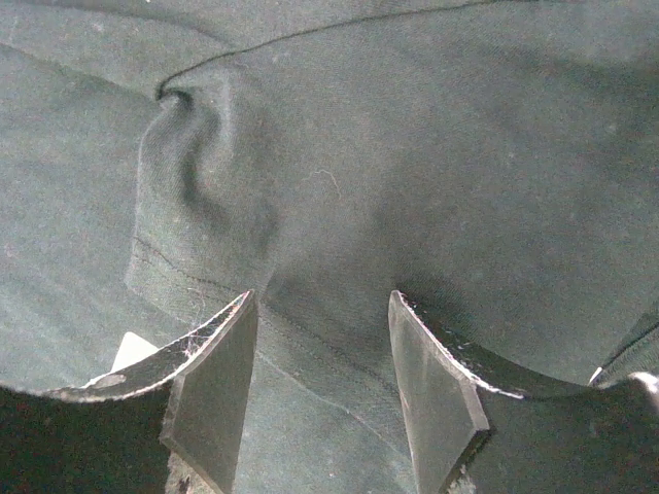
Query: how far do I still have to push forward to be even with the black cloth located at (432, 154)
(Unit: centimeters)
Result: 3.3 centimeters
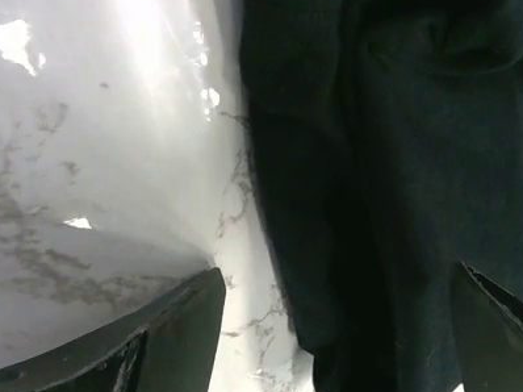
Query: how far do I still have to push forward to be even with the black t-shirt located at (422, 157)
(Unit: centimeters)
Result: 2.7 centimeters
